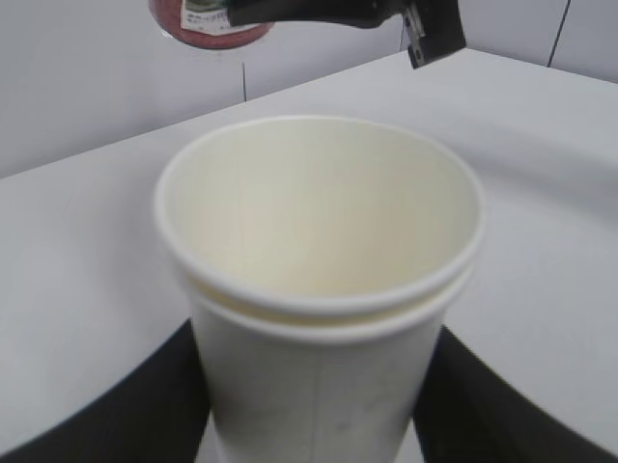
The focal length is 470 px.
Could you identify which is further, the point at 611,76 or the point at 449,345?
the point at 611,76

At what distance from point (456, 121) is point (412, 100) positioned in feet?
0.225

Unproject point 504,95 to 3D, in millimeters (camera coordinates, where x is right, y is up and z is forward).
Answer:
(228, 140, 557)

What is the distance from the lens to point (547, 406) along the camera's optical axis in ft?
0.697

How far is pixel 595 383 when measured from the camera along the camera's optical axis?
0.735 ft

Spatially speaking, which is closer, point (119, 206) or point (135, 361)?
point (135, 361)

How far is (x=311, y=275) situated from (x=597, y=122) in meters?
0.477

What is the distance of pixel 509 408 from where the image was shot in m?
0.081

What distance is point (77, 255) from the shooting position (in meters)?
0.294

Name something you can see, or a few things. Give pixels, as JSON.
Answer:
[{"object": "cup", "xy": [319, 290]}]

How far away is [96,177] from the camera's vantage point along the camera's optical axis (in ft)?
1.227

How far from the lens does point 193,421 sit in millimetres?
100

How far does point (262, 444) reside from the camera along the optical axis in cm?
9.8

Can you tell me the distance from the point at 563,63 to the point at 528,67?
0.044 meters

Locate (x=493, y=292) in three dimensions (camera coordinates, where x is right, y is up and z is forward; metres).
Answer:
(0.107, -0.044, 0.276)

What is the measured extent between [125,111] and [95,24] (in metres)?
0.080

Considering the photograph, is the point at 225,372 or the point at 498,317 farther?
the point at 498,317

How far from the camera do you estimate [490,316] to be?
0.259m
